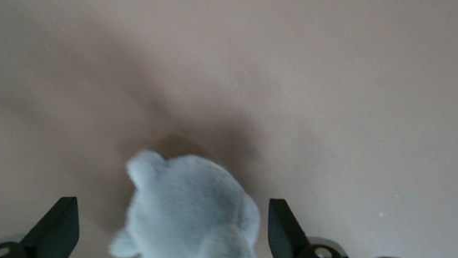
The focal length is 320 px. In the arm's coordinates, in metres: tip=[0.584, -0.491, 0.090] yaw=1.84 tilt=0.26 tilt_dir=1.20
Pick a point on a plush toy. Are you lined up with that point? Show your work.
Plush toy: at (193, 220)
Going straight down, the gripper lands at: (162, 176)
Error right in the picture ≈ 0.015 m
Error up in the picture ≈ -0.019 m
Picture right, in the arm's axes = (cos(yaw), sin(yaw)) = (cos(1.84), sin(1.84)) = (-0.266, 0.964)
Picture up, in the arm's axes = (-sin(yaw), cos(yaw)) = (-0.964, -0.266)
Move = error right × picture right + error up × picture up = 0.015 × (-0.266, 0.964) + (-0.019) × (-0.964, -0.266) = (0.014, 0.020) m
Target = tip + move = (0.584, -0.491) + (0.014, 0.020) = (0.598, -0.471) m
Length of the move = √(0.014² + 0.020²) = 0.024 m
Lined up (within 0.02 m)? 0.024 ≥ 0.02, so no
